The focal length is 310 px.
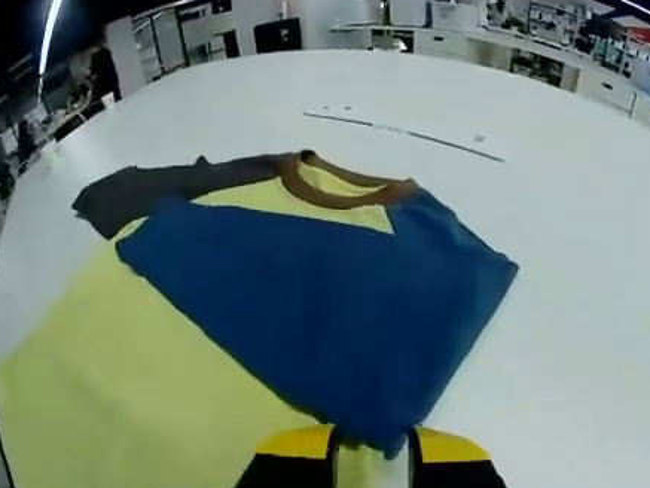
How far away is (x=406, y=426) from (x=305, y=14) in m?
2.839

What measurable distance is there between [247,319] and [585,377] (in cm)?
21.1

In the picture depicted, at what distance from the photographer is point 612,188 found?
0.257 m

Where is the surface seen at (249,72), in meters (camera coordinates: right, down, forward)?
(-0.251, -0.542, 0.865)

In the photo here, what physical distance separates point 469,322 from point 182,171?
360 mm

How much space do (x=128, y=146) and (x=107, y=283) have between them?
434 mm

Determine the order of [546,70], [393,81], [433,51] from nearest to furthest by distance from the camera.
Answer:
[393,81] < [433,51] < [546,70]

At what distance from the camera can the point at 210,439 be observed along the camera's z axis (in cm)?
13.5

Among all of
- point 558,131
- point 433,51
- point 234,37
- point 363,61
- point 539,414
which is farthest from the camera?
point 234,37

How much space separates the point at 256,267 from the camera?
0.218 metres

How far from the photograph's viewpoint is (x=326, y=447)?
84 mm

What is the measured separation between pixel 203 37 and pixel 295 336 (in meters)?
6.597

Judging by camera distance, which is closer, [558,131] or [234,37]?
[558,131]

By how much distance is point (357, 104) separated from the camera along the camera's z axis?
0.462 metres

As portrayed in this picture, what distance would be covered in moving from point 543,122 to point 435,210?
356mm

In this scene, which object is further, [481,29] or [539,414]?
[481,29]

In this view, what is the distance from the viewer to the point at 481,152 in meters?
0.318

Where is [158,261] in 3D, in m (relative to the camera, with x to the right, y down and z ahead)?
(-0.141, 0.010, 0.238)

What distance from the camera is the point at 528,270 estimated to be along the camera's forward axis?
0.189 meters

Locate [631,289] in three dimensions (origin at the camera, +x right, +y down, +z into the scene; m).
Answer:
(0.240, 0.027, 0.158)

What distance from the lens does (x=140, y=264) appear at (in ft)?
0.784

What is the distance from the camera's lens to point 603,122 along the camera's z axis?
0.428 metres
